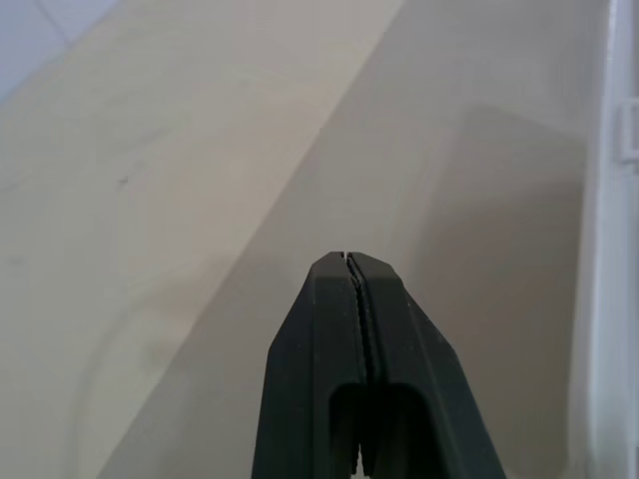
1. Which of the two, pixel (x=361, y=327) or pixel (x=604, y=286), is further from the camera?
pixel (x=604, y=286)
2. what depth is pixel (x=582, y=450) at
7.8cm
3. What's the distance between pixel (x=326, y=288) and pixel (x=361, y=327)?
1.0cm
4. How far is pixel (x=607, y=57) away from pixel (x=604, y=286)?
10.2cm
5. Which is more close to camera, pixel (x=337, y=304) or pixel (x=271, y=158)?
pixel (x=337, y=304)
